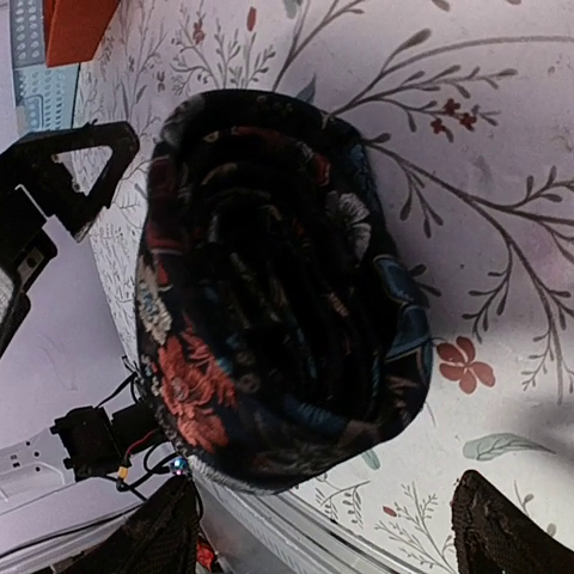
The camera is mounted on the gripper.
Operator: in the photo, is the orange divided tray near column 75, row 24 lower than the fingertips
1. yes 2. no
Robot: 2. no
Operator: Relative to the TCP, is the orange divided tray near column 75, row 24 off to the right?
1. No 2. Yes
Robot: 1. No
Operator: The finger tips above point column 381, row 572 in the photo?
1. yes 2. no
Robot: 1. yes
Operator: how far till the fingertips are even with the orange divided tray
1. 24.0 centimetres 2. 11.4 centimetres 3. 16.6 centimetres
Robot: 1. 24.0 centimetres
